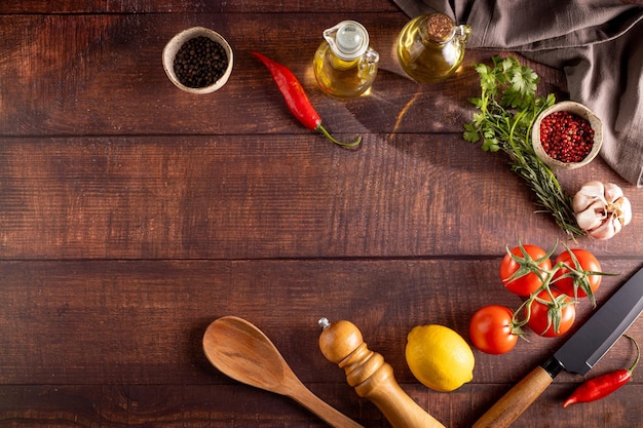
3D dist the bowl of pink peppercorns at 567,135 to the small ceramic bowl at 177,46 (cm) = 42
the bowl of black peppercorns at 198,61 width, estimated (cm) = 7
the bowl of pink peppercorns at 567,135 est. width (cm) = 7
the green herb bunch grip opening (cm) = 9
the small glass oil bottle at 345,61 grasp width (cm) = 6
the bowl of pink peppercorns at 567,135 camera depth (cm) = 94
